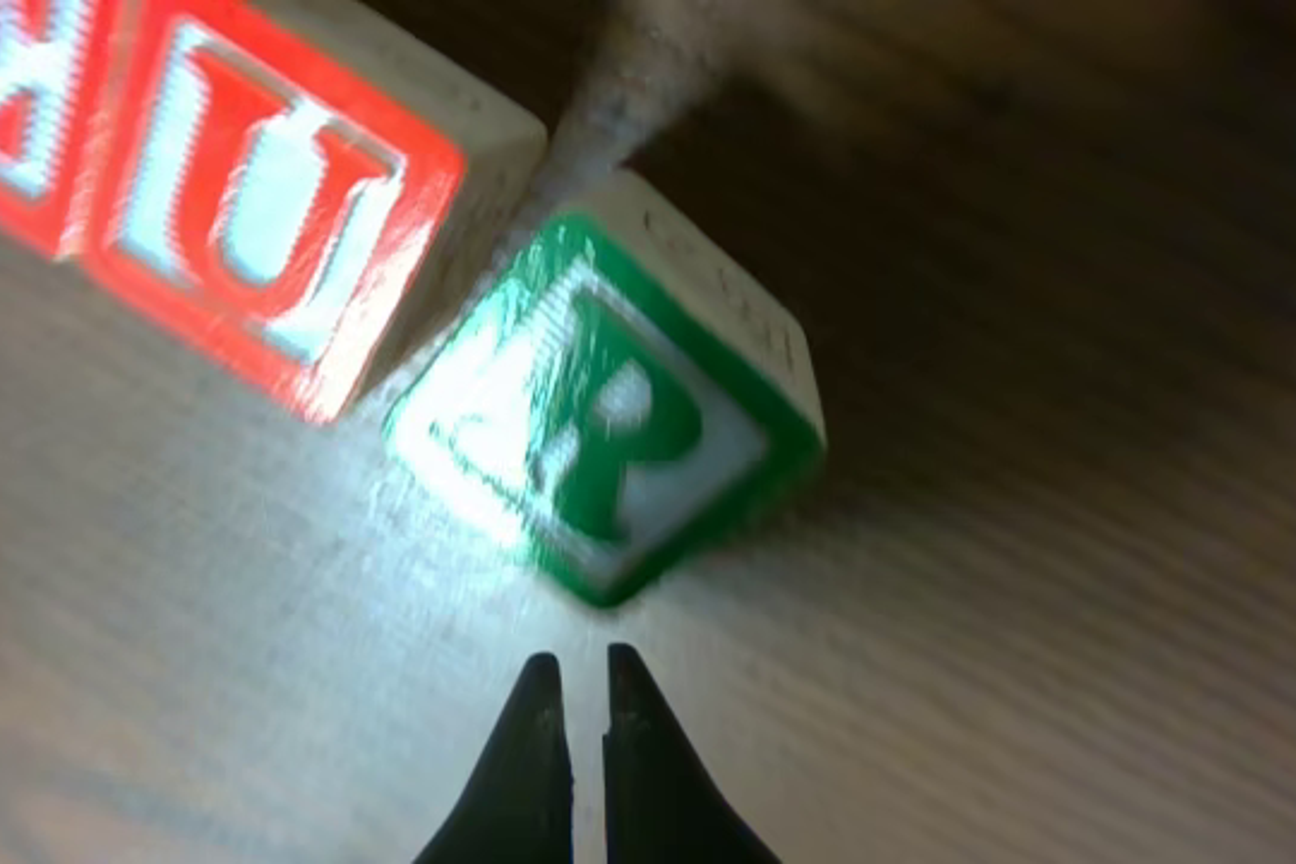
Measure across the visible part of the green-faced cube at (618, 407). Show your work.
True size: about 3.0 cm
Edge pixels: (490, 292), (744, 520)
Size in pixels = sqrt((744 - 490)^2 + (520 - 292)^2) = 341 px
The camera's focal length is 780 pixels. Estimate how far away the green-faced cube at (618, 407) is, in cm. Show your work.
Depth = focal length * true size / size in pixels = 780 * 3.0 / 341 = 6.9 cm
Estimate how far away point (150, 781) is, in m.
0.15
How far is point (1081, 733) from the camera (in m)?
0.10
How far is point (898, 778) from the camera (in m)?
0.12
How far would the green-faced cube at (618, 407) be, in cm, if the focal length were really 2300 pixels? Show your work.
Depth = focal length * true size / size in pixels = 2300 * 3.0 / 341 = 20.2 cm
